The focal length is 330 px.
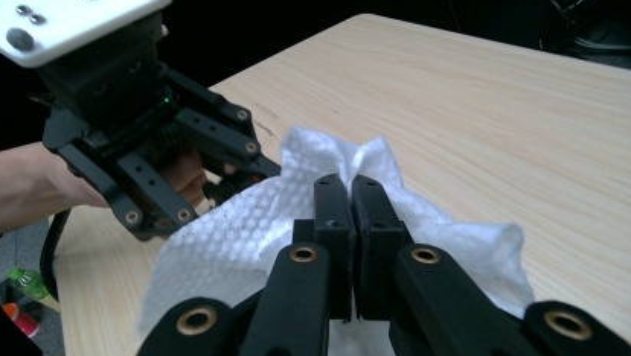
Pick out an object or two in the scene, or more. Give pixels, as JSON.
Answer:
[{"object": "white wipe", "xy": [310, 215]}]

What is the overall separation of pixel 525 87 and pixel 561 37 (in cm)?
155.2

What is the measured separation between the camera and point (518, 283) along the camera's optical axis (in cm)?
9.2

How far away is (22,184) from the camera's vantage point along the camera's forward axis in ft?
0.745

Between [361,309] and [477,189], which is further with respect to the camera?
[477,189]

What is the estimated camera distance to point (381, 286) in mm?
75

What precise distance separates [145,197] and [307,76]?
383 mm

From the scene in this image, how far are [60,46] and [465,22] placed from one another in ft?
5.465

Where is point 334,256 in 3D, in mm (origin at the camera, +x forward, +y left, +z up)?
(75, -4, -18)

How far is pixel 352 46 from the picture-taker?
21.40 inches

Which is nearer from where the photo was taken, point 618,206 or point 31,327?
point 618,206

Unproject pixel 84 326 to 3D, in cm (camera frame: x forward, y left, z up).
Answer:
(26.7, 18.9, -12.1)

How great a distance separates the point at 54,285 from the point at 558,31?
77.49 inches

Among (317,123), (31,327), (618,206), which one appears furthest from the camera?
(31,327)

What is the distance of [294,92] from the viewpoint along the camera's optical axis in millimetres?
472

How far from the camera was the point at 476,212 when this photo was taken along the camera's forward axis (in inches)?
10.84

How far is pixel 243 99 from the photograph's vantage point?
19.16 inches

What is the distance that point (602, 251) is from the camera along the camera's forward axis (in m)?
0.234
